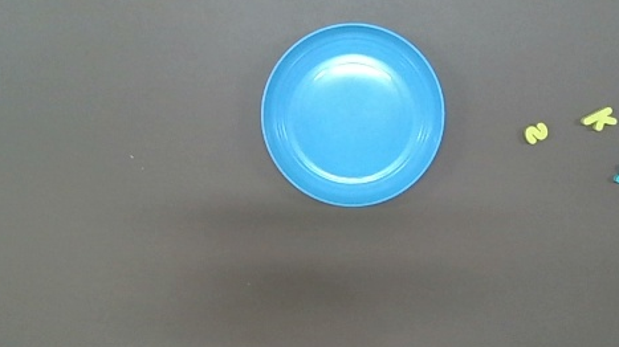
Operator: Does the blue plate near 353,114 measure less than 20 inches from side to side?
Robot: Yep
